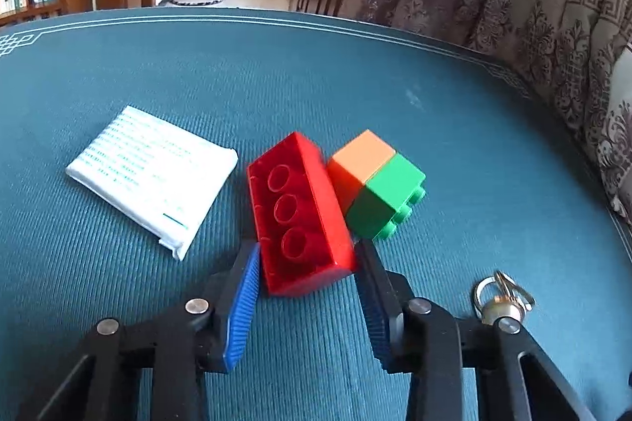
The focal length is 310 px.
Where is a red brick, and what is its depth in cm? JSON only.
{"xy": [298, 215], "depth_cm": 11.4}
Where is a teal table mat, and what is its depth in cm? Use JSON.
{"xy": [61, 310], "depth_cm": 8.9}
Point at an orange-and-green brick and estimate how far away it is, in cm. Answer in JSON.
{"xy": [378, 183], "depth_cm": 12.9}
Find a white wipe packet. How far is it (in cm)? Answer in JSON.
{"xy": [151, 173], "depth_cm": 12.3}
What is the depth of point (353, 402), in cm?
9.4
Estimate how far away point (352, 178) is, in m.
0.130
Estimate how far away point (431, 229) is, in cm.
15.8
